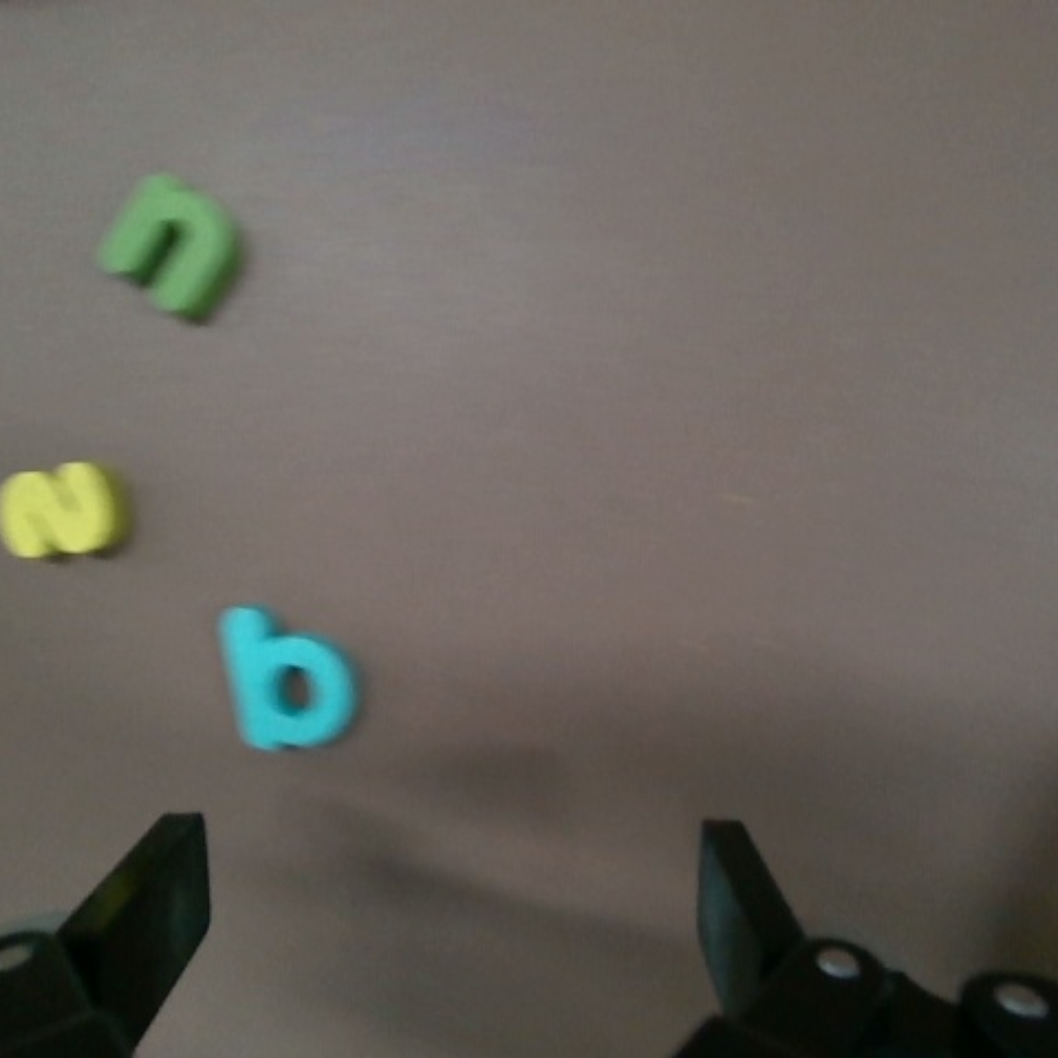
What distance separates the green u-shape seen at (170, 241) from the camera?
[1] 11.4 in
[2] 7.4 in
2
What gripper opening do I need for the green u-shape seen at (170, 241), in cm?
2.7 cm
